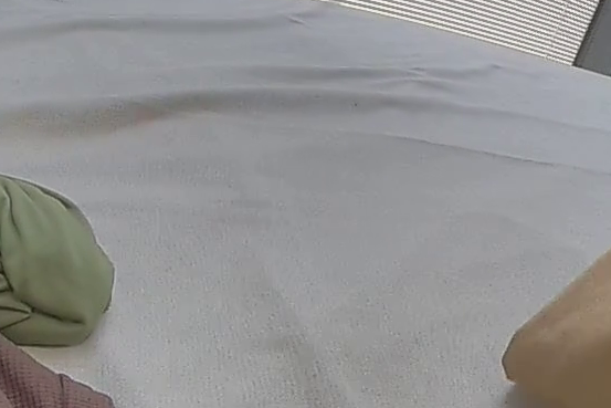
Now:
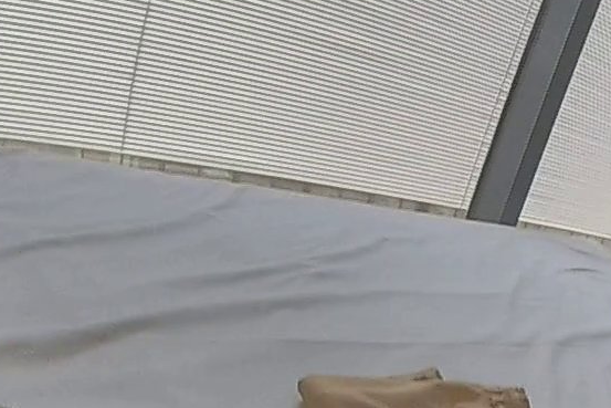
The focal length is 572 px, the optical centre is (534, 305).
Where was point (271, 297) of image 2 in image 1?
[373, 96]
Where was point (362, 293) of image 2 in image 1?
[480, 108]
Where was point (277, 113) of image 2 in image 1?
out of view
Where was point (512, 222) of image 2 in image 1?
out of view
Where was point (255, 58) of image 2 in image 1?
out of view
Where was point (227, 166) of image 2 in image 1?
out of view
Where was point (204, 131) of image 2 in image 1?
out of view
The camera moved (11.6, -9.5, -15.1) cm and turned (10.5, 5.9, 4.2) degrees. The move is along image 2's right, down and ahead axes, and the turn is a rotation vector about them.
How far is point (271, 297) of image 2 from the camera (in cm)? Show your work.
Match in image 1: (373, 96)
Lens distortion: too large to triangulate
Depth by eye ≈ 76.7 cm
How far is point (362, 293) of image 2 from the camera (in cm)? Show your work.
Match in image 1: (480, 108)
Lens distortion: too large to triangulate
Depth by eye ≈ 90.5 cm
